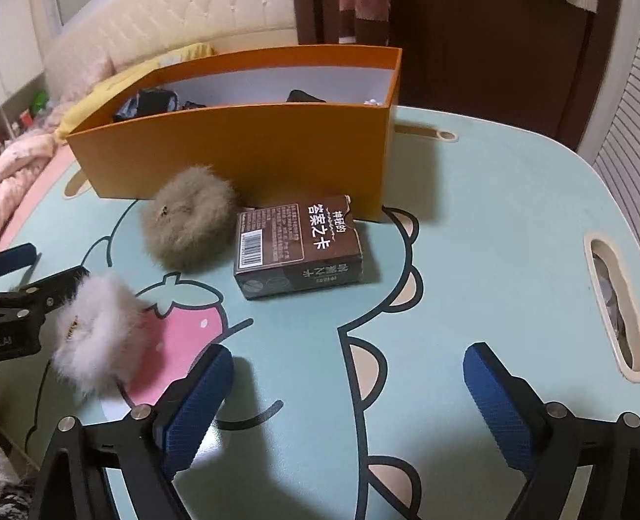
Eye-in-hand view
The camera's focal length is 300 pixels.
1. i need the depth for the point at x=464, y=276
Depth: 13.4 centimetres.
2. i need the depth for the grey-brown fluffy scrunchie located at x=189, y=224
Depth: 13.5 centimetres.
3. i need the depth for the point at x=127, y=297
Depth: 11.6 centimetres.
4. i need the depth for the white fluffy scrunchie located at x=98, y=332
Depth: 9.4 centimetres.
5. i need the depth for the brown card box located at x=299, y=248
Depth: 12.9 centimetres.
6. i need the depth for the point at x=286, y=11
Depth: 59.8 centimetres.
